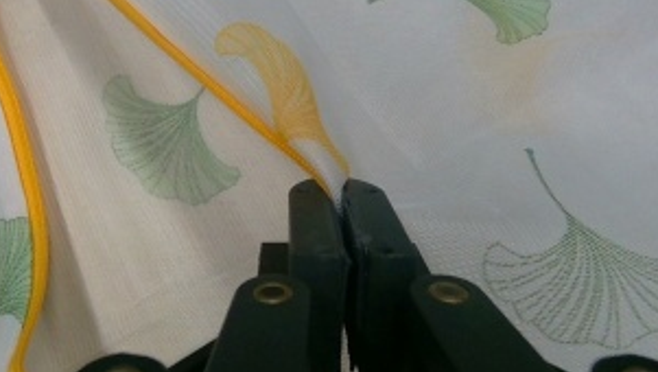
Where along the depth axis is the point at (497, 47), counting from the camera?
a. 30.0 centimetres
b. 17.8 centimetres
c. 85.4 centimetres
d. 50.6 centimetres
b. 17.8 centimetres

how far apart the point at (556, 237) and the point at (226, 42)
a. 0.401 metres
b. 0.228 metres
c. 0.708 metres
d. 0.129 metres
d. 0.129 metres

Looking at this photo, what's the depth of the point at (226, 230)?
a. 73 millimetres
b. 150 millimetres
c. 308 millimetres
b. 150 millimetres

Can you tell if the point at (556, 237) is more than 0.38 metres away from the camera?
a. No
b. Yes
a. No

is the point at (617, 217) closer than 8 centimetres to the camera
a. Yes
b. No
b. No

